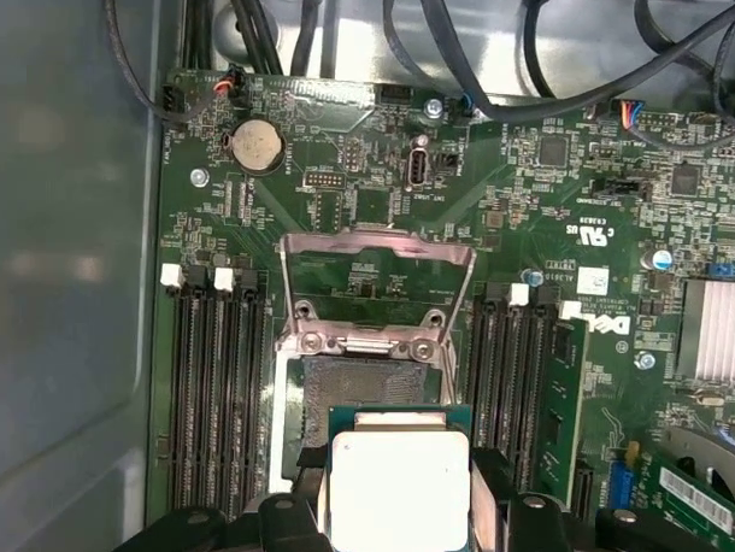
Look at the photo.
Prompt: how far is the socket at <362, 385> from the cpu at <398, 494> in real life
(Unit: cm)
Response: 6.6 centimeters

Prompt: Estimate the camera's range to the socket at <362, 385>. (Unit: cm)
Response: 20.1 centimeters

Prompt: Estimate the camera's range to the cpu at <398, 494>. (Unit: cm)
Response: 13.9 centimeters

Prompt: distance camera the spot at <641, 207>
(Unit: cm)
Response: 20.3 centimeters

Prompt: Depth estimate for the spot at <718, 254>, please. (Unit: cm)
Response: 20.4 centimeters

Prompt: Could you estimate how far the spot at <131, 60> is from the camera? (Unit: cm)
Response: 17.3 centimeters

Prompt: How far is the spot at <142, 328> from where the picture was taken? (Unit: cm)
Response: 19.7 centimeters

